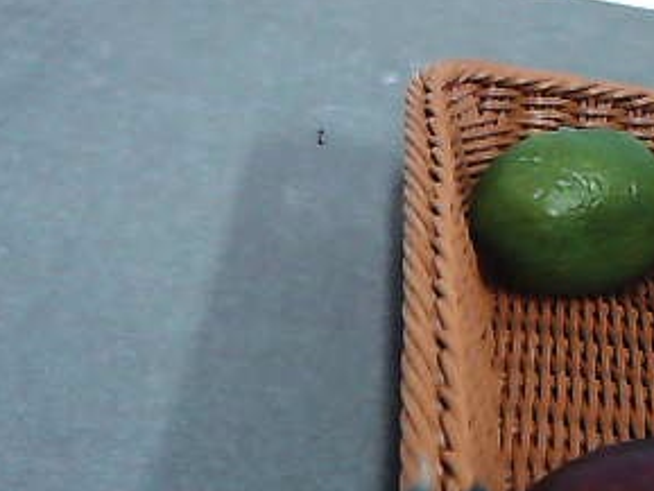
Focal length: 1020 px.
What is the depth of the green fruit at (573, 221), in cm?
34.4
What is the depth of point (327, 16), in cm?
60.3
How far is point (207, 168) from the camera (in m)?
0.423
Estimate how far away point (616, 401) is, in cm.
32.9
